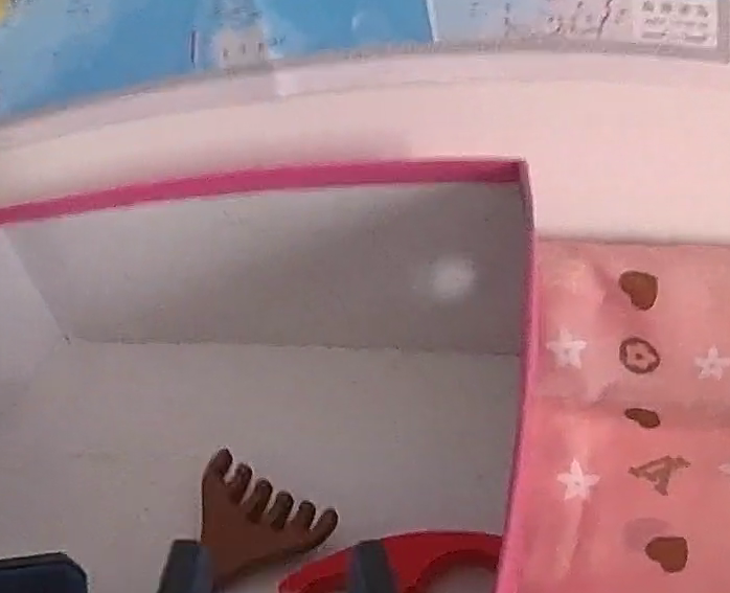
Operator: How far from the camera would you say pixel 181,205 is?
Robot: 29.8cm
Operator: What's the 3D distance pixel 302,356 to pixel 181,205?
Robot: 10.0cm
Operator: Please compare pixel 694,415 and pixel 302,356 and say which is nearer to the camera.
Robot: pixel 694,415
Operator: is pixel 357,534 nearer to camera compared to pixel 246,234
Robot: yes
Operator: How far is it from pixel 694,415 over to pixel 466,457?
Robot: 12.0cm
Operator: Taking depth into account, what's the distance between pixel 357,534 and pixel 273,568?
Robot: 3.6cm
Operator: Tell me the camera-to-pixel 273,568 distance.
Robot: 23.0cm
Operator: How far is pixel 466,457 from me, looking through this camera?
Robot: 26.6cm
